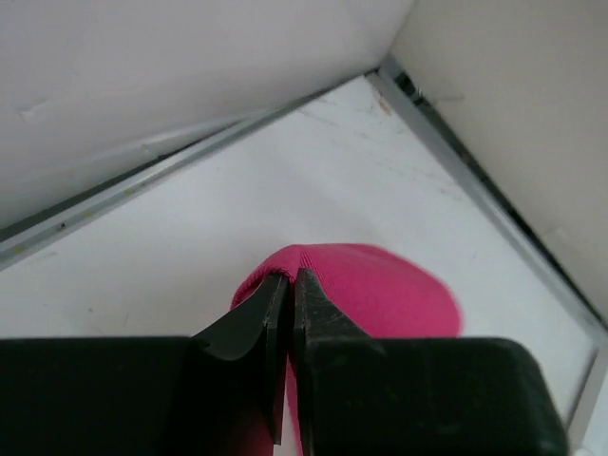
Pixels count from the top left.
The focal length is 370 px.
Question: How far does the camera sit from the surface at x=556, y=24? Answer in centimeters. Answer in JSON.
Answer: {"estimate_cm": 38.5}

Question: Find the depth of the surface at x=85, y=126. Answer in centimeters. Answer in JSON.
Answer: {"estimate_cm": 33.5}

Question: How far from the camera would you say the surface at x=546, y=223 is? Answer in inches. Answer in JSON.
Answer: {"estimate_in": 20.3}

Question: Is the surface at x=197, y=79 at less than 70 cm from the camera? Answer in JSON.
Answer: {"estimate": true}

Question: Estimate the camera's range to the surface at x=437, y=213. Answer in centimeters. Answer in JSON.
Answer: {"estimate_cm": 49.2}

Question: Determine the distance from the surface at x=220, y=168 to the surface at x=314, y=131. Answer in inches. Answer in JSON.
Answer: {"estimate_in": 5.3}

